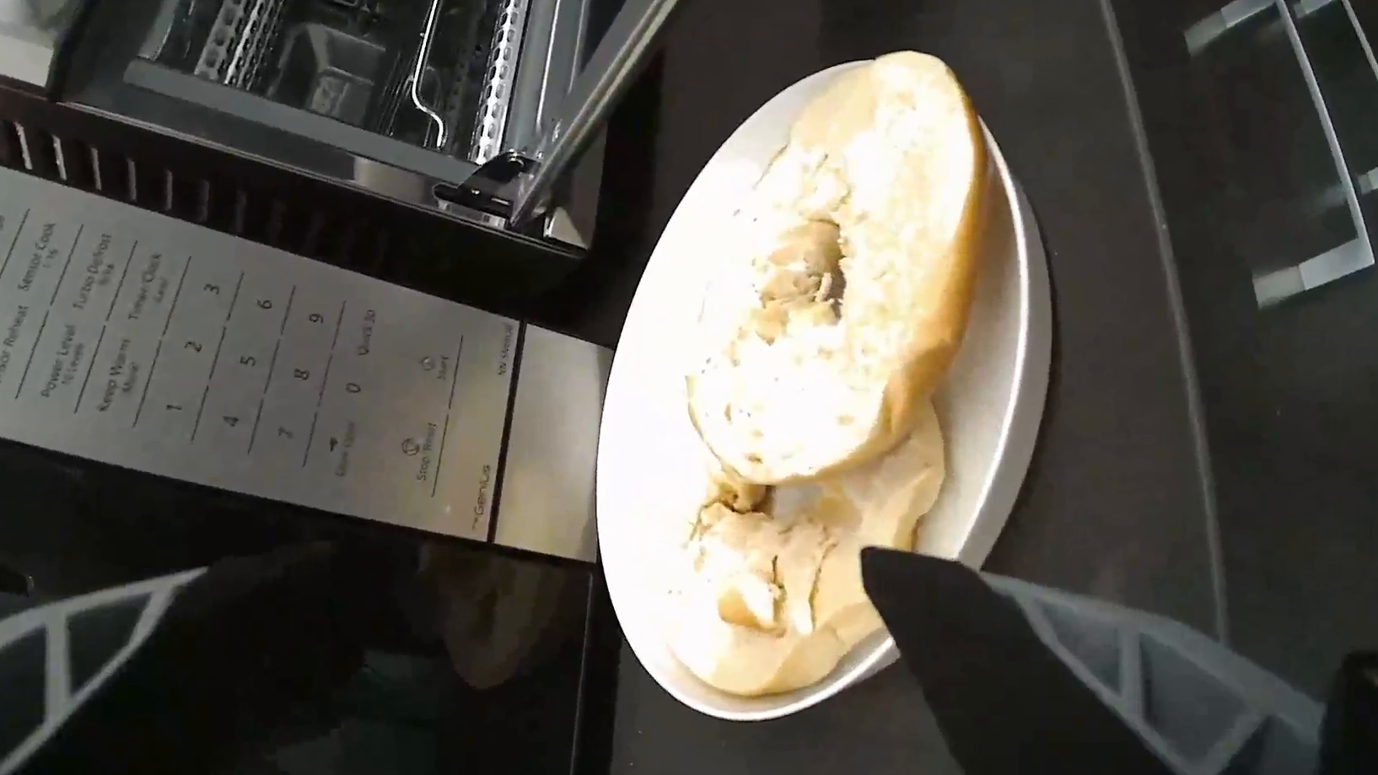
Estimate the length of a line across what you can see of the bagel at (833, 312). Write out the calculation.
Physical span ~ 10.4 cm
Opposite edges: (776, 484), (921, 54)
Span in pixels = sqrt((921 - 776)**2 + (484 - 54)**2) = 454 px
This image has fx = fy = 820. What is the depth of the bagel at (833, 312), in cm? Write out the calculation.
Distance = focal length * physical span / span in pixels = 820 * 10.4 / 454 = 18.8 cm
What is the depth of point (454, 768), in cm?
25.0
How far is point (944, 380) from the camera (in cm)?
16.6
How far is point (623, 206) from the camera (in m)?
0.403
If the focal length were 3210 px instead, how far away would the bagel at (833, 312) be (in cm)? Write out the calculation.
Distance = focal length * physical span / span in pixels = 3210 * 10.4 / 454 = 73.5 cm
